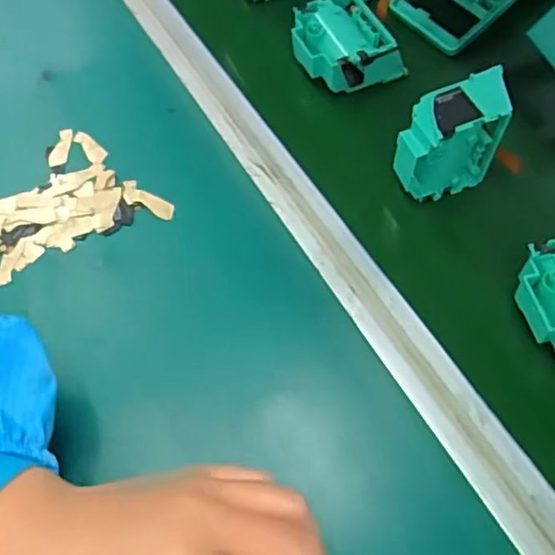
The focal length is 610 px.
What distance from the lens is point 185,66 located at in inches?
19.95

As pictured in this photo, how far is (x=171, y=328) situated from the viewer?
40.6cm

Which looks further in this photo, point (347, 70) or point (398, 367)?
point (347, 70)

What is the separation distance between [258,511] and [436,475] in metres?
0.145

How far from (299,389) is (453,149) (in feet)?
0.610

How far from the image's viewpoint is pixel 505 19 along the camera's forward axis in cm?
51.5

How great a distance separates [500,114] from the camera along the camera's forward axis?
1.264 feet

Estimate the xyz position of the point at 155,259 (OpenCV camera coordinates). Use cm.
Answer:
(-8.4, -1.2, 41.8)

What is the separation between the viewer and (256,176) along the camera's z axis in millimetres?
448

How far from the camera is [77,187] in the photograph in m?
0.445

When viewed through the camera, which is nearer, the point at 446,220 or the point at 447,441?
the point at 447,441

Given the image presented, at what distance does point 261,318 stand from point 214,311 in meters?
0.032

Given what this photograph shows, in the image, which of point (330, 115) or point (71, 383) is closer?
point (71, 383)

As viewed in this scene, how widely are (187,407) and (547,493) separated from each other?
0.214 meters

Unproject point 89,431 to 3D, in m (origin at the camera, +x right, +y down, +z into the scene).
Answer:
(-0.121, 0.099, 0.389)

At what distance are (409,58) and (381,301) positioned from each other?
0.241 metres

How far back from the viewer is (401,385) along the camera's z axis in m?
0.375

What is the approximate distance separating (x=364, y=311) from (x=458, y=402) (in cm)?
7.9

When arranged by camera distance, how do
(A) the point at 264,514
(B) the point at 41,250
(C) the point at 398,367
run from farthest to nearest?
1. (B) the point at 41,250
2. (C) the point at 398,367
3. (A) the point at 264,514

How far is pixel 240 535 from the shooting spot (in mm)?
229

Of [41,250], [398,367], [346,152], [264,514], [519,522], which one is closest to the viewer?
[264,514]

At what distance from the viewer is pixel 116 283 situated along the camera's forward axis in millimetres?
414

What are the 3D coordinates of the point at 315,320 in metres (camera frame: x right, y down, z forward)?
(0.024, 0.028, 0.395)
